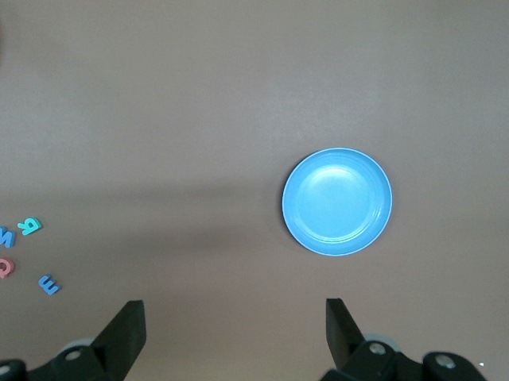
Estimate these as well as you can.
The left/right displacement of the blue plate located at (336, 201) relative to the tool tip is 16.2 centimetres right.
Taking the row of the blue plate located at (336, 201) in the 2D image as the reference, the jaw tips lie below it.
